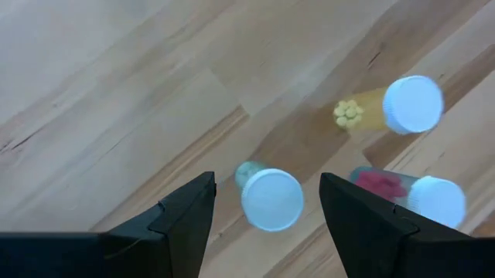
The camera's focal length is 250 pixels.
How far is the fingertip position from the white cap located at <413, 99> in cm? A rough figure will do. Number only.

7

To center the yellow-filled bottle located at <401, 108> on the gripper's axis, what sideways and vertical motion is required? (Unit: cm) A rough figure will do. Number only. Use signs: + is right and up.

[6, 3]

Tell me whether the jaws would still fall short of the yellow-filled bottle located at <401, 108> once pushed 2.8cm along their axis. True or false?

False

